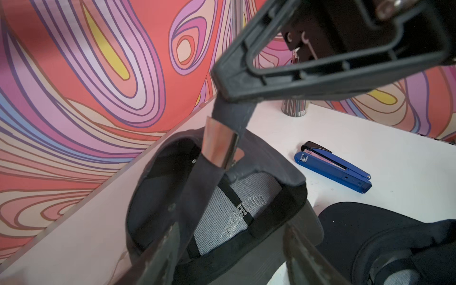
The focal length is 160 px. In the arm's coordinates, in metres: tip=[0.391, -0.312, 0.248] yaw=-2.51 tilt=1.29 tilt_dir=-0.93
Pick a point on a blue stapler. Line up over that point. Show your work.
Blue stapler: at (314, 156)
Going straight down, the gripper lands: below the picture
Offset right in the picture ~ 0.193 m
Offset up in the picture ~ 0.216 m
Picture right, in the arm's axes = (cos(yaw), sin(yaw)) = (cos(-2.51), sin(-2.51)) = (-0.807, -0.590)
Picture up, in the arm's axes = (-sin(yaw), cos(yaw)) = (0.590, -0.807)
Move = offset right * picture right + offset up * picture up = 0.193 * (-0.807, -0.590) + 0.216 * (0.590, -0.807) = (-0.028, -0.288) m
Target = tip + move = (0.391, -0.312) + (-0.028, -0.288) = (0.363, -0.600) m
Distance to move = sqrt((-0.028)**2 + (-0.288)**2) = 0.289 m
Lined up to begin with (within 0.02 m)? 0.289 >= 0.02, so no
